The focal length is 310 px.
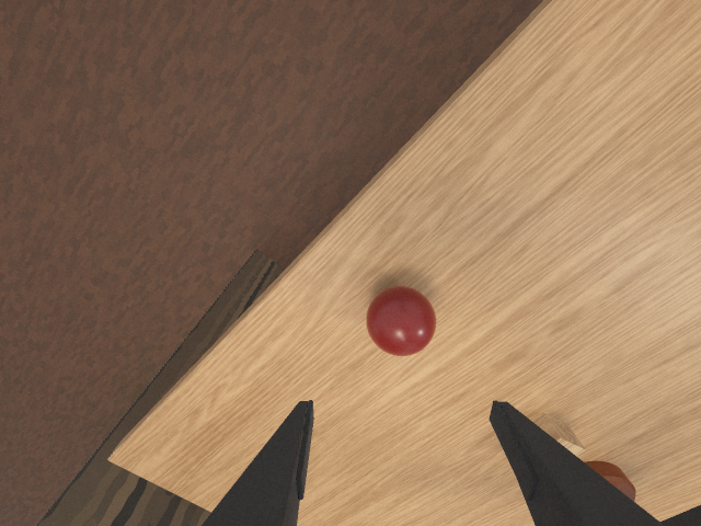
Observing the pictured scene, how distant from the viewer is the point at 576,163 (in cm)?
23.4

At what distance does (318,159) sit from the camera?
3.680ft

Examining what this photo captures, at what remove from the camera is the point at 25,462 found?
1819 mm

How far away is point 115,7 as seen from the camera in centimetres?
95.3

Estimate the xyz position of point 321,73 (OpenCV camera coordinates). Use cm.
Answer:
(-9.4, -61.1, 101.6)

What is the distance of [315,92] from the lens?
40.83 inches

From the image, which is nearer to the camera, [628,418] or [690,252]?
[690,252]

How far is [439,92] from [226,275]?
1056 millimetres

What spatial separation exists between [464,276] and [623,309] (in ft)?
0.495

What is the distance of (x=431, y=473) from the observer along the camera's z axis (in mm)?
380

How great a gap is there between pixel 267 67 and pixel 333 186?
1.409 feet

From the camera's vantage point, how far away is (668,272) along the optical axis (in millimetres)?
269

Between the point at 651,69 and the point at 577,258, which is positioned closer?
the point at 651,69

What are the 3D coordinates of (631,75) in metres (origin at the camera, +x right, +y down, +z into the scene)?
(0.189, -0.126, 0.211)

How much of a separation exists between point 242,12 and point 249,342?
3.555 feet

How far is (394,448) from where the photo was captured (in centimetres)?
36.2

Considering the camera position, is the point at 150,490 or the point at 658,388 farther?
the point at 150,490
